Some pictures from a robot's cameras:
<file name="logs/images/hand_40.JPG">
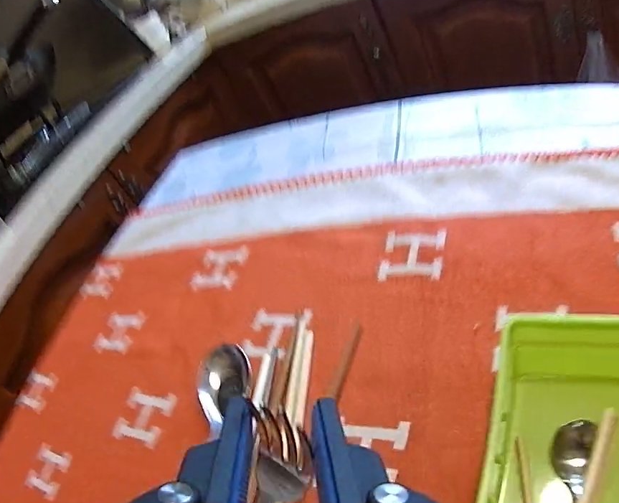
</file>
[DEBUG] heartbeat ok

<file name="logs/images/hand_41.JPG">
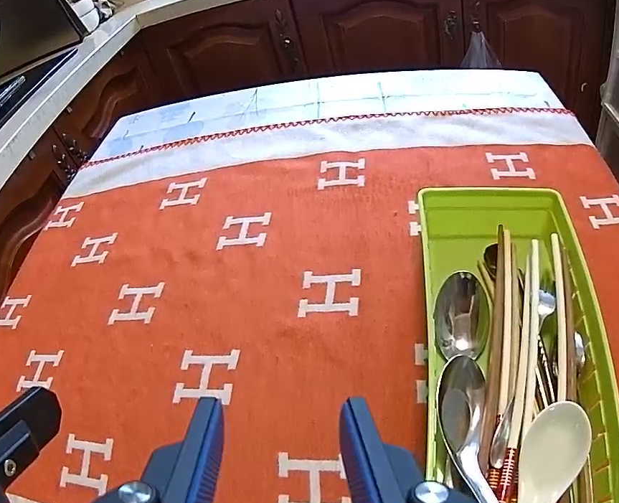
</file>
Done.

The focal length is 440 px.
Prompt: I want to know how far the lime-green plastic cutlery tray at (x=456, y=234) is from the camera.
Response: 34.8cm.

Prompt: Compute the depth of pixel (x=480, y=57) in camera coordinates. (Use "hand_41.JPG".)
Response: 85.5cm.

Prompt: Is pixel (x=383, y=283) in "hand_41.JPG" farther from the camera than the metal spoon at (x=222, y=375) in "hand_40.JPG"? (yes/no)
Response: Yes.

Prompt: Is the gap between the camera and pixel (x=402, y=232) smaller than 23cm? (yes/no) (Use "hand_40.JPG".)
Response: No.

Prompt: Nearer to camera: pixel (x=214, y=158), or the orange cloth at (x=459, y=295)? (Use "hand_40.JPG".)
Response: The orange cloth at (x=459, y=295).

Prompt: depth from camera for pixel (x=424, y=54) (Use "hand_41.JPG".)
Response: 89.3cm.

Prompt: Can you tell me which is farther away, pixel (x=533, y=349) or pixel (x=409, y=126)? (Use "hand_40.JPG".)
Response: Pixel (x=409, y=126).

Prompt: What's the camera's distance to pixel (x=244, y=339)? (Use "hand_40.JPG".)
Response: 31.7cm.

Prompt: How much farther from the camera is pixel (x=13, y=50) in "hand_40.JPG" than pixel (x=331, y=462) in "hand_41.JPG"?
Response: 26.3cm.

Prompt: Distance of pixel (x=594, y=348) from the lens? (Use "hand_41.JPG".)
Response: 23.0cm.

